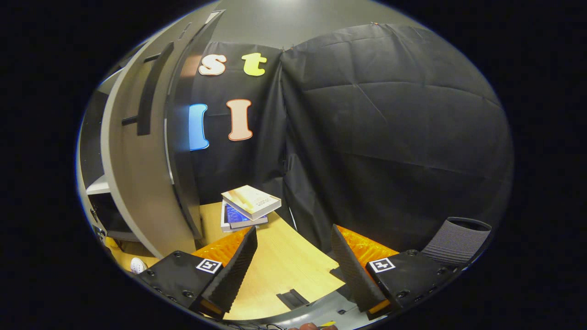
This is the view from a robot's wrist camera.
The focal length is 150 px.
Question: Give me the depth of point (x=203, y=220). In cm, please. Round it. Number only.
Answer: 59

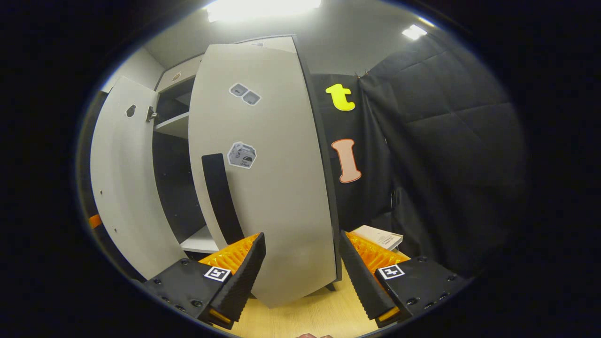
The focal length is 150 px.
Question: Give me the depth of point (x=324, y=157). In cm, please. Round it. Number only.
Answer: 31

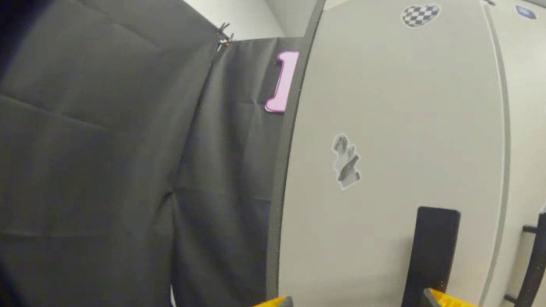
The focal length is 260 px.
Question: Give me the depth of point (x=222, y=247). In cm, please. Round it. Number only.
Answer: 94

